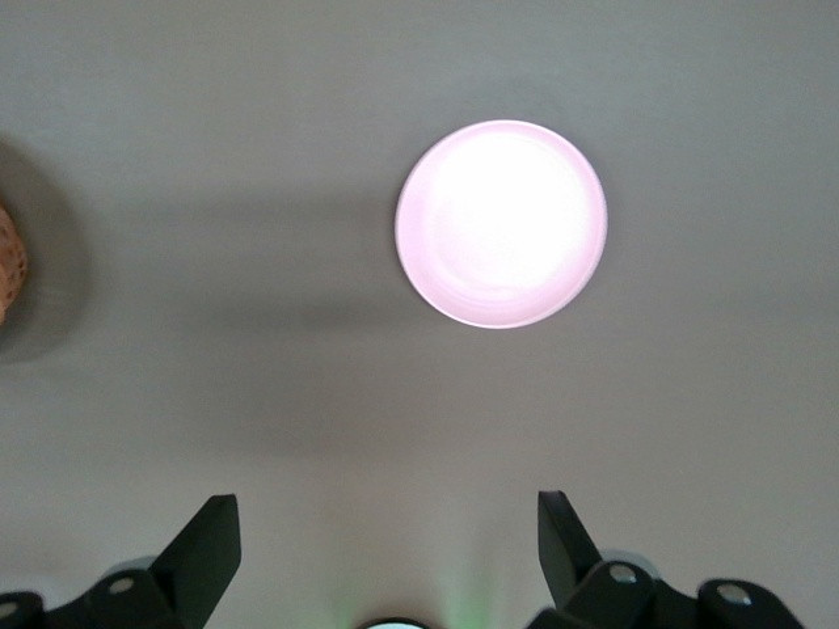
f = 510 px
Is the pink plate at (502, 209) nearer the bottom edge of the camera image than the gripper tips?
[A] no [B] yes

A

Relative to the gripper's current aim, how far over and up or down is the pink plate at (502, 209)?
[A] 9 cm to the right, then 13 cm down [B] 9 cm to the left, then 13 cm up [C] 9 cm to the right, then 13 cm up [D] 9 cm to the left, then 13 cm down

C

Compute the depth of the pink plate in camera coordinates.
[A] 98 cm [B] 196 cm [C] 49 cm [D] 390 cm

C

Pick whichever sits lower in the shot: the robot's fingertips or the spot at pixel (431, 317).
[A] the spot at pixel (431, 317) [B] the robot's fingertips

B

